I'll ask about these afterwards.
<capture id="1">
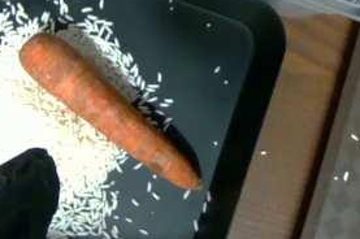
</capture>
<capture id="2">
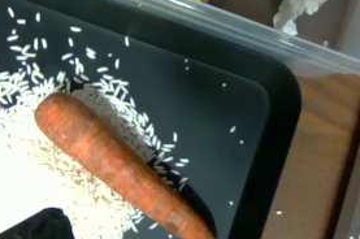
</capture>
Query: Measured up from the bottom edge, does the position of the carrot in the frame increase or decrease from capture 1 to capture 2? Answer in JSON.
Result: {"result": "decrease"}
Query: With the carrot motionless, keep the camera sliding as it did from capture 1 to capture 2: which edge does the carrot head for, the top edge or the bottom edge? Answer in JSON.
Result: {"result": "the bottom edge"}
